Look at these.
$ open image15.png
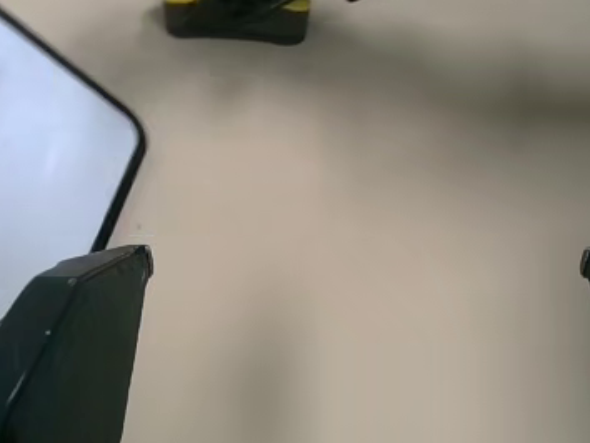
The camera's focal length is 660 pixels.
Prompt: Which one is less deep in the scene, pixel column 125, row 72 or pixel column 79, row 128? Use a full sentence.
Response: Of pixel column 125, row 72 and pixel column 79, row 128, the camera is closer to pixel column 79, row 128.

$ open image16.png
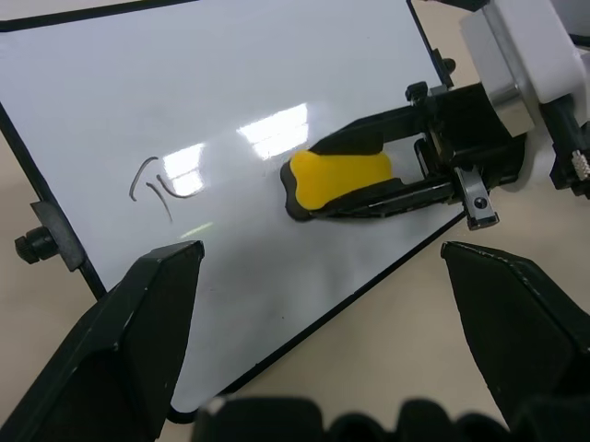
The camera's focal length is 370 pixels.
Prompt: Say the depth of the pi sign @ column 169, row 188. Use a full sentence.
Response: The z-distance from the camera to the pi sign @ column 169, row 188 is 7.0 inches.

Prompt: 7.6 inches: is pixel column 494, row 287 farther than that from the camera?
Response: No.

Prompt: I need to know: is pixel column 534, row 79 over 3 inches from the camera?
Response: Yes.

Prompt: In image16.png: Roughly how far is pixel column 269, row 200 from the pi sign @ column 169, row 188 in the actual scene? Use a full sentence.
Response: From pixel column 269, row 200 to the pi sign @ column 169, row 188 it is 2.1 inches.

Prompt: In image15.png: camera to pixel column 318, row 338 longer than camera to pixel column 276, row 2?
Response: No.

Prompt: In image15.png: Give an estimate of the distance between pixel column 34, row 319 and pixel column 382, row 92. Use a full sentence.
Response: A string stretched from pixel column 34, row 319 to pixel column 382, row 92 would measure 9.4 inches.

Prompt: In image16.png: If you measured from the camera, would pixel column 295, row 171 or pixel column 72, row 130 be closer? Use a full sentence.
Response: Between pixel column 295, row 171 and pixel column 72, row 130, the one closer to the camera is pixel column 72, row 130.

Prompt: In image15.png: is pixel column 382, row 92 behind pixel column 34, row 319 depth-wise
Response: Yes.

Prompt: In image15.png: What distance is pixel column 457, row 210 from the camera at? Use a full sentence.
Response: Pixel column 457, row 210 is at a depth of 9.9 inches.

